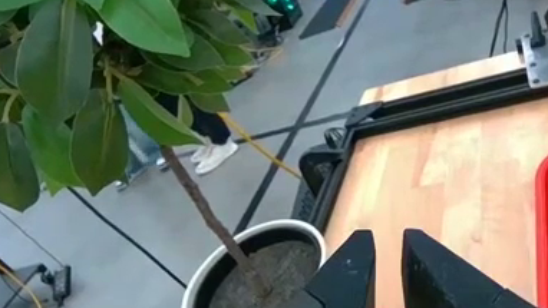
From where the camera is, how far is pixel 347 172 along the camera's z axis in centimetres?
70.7

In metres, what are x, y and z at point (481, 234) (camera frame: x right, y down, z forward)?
(0.228, 0.088, 0.480)

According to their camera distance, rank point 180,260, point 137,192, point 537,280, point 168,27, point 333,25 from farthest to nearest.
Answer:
point 333,25, point 137,192, point 180,260, point 537,280, point 168,27

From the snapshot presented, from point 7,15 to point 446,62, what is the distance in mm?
2879

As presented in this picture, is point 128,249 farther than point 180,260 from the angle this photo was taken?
Yes

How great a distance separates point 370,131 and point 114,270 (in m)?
2.192

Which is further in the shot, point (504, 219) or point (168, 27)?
point (504, 219)

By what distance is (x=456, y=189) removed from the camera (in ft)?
1.820

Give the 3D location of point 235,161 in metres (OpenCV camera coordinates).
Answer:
(-0.227, 0.049, 3.019)

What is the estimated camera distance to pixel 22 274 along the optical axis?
272.0 cm

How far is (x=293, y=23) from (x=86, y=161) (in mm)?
5095

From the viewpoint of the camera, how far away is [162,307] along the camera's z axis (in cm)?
212.0

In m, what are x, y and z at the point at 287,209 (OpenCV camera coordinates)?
(0.074, 0.275, 2.280)

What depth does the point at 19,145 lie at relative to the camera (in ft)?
0.788

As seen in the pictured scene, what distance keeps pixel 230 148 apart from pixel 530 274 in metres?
2.848

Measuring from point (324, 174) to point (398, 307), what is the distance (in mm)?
294

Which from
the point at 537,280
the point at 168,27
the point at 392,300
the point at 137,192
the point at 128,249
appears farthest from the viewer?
the point at 137,192

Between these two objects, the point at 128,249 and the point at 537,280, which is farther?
the point at 128,249

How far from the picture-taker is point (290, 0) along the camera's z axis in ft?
16.935

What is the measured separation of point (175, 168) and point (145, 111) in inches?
4.36

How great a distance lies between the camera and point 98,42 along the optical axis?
0.224 metres

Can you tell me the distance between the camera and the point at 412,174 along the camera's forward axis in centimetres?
62.6

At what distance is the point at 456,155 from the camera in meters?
0.611
